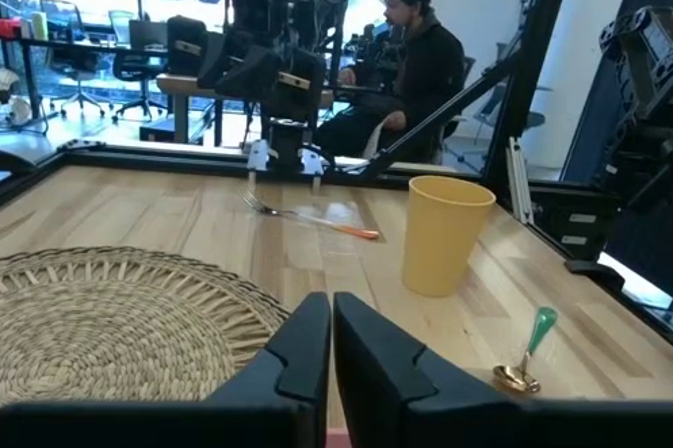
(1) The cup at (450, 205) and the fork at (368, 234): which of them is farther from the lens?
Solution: the fork
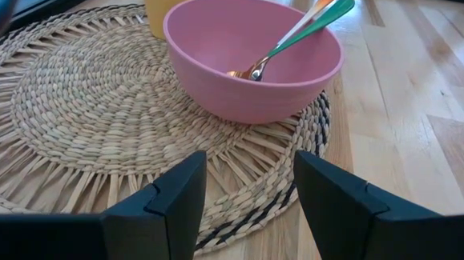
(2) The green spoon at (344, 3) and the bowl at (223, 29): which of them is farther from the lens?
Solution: the bowl
